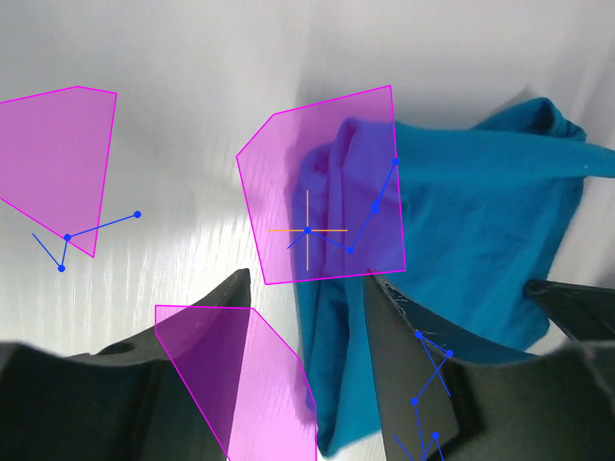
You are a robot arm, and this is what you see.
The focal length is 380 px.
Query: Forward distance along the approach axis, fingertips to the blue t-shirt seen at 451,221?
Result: 7.5 centimeters
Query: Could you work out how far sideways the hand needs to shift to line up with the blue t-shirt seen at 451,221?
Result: right: 9.5 centimeters
